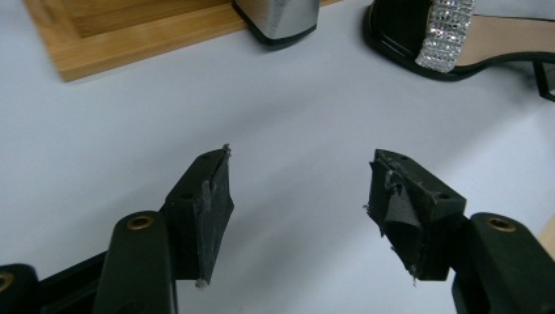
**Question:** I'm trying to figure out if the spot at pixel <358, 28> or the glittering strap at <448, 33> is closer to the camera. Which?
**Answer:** The glittering strap at <448, 33>

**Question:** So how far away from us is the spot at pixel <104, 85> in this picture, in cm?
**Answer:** 17.9cm

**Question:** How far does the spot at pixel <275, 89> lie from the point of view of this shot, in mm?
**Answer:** 209mm

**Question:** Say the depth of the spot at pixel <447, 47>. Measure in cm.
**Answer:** 22.5cm

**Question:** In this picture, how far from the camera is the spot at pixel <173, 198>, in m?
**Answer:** 0.070m

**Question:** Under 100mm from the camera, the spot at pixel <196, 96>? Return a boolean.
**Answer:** False

